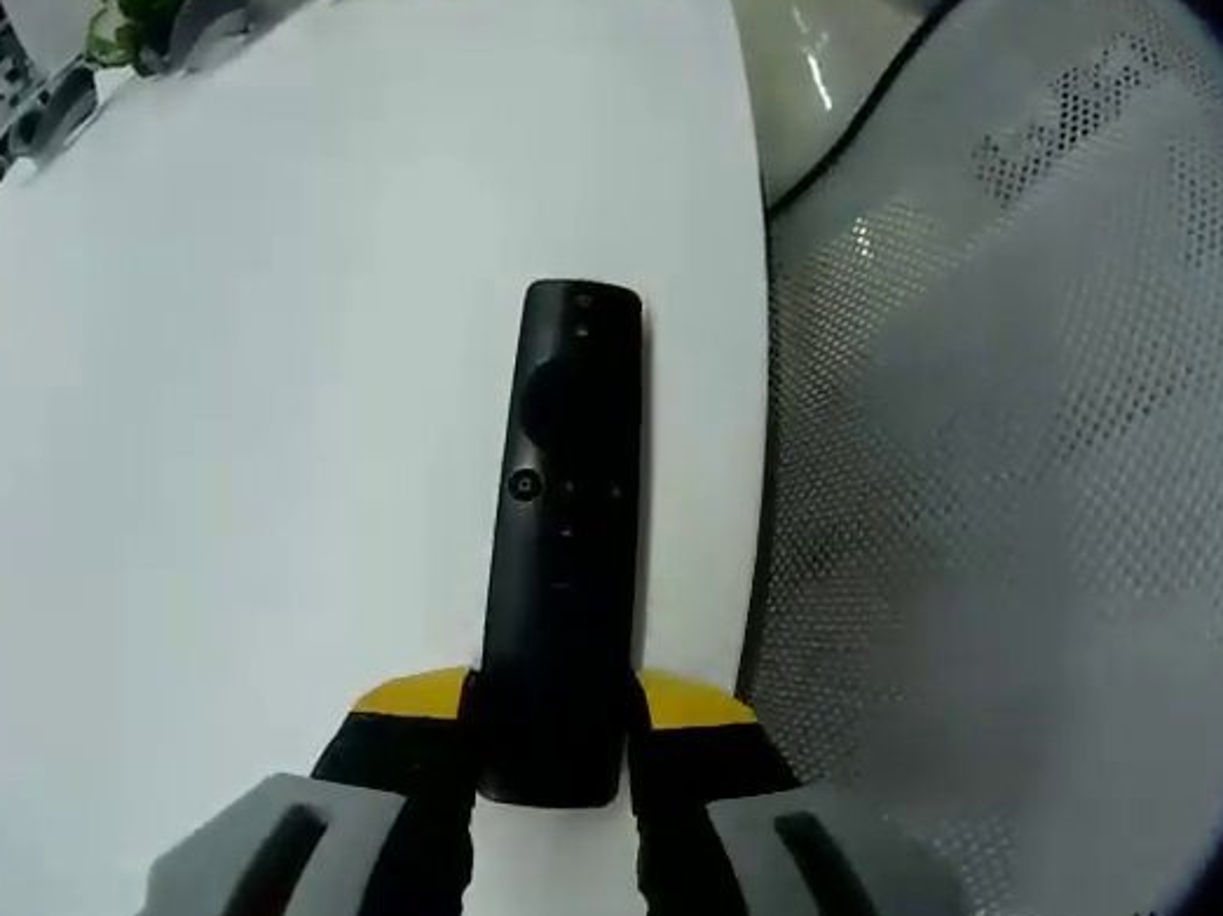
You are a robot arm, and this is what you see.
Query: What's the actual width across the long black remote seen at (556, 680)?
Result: roughly 0.034m
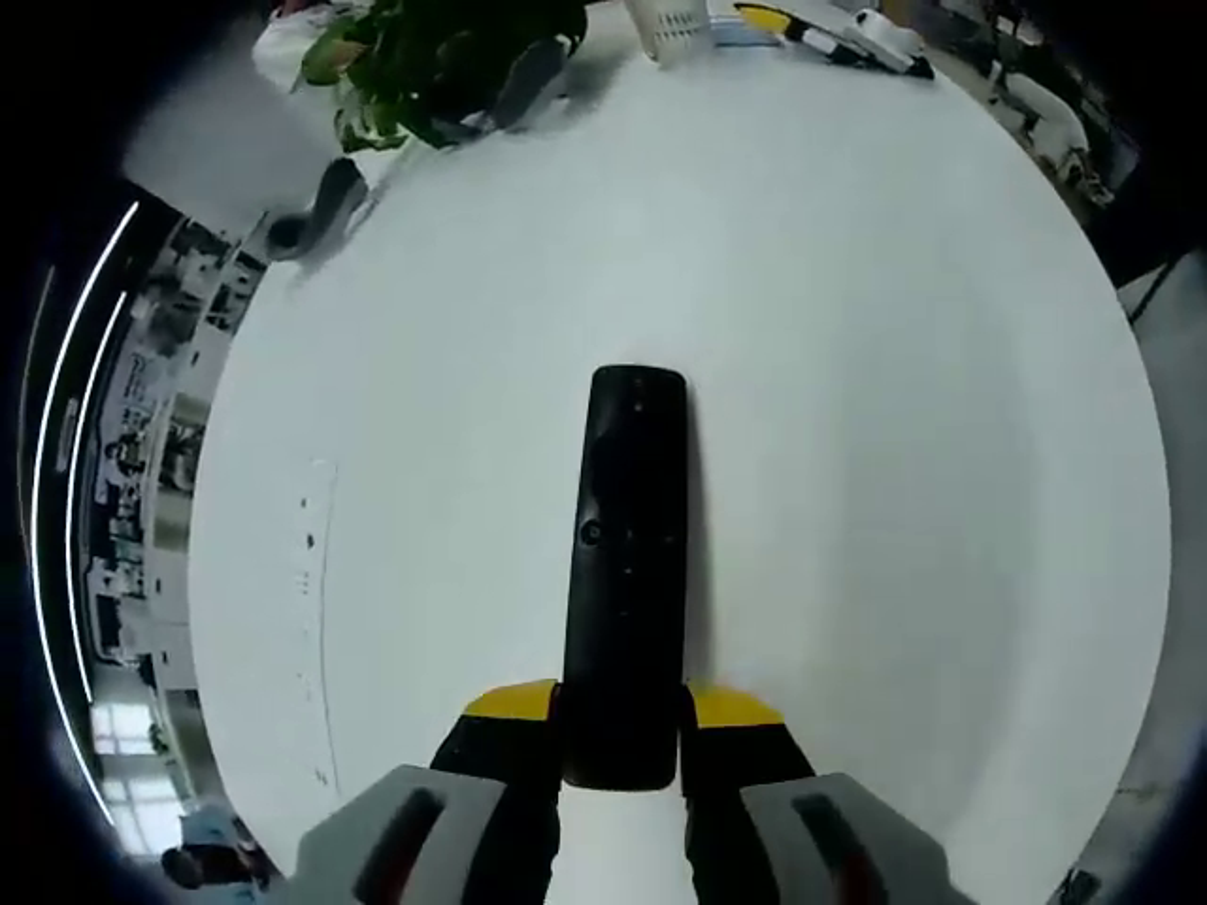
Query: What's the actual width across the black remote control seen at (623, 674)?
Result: roughly 0.035m
